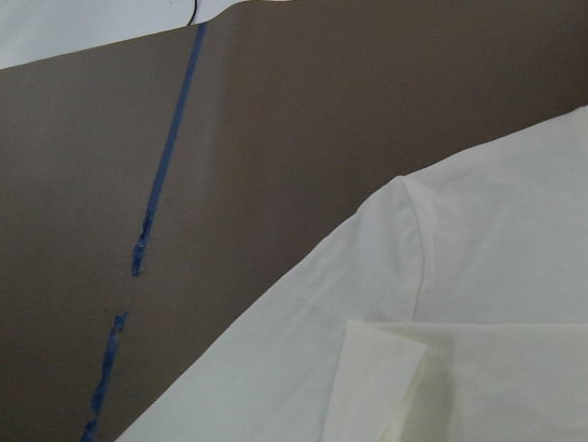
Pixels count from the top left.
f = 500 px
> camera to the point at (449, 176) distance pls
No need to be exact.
It's 313 mm away.
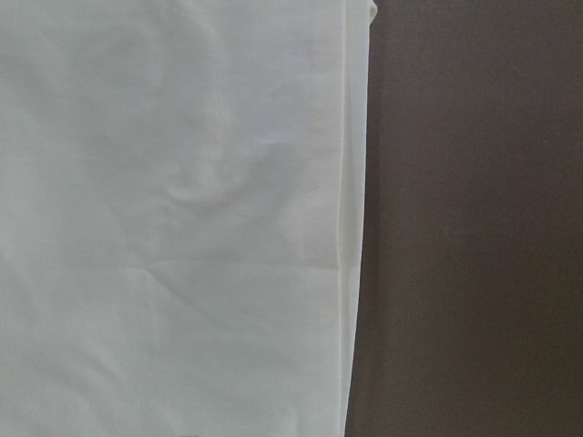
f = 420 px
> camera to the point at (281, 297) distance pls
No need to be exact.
It's 250 mm away.
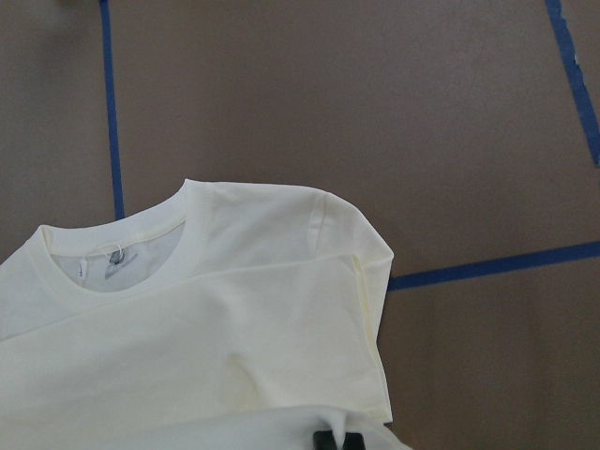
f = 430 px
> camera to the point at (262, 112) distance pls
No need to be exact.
It's 387 mm away.
